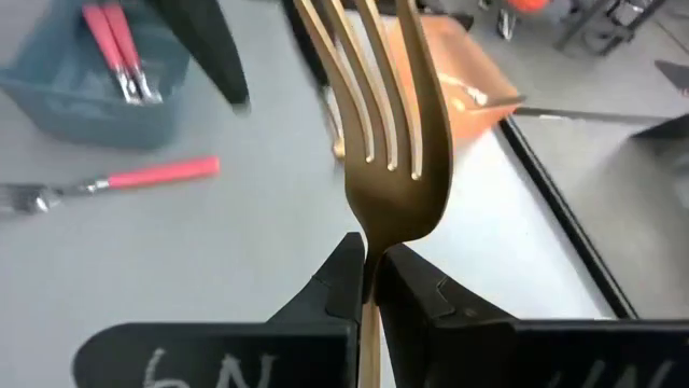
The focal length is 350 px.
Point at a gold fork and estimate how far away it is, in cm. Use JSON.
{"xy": [398, 157], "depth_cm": 9.1}
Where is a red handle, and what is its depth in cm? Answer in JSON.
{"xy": [199, 167], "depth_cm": 34.0}
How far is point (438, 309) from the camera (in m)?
0.06
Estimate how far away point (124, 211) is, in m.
0.30
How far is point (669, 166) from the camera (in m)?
2.37
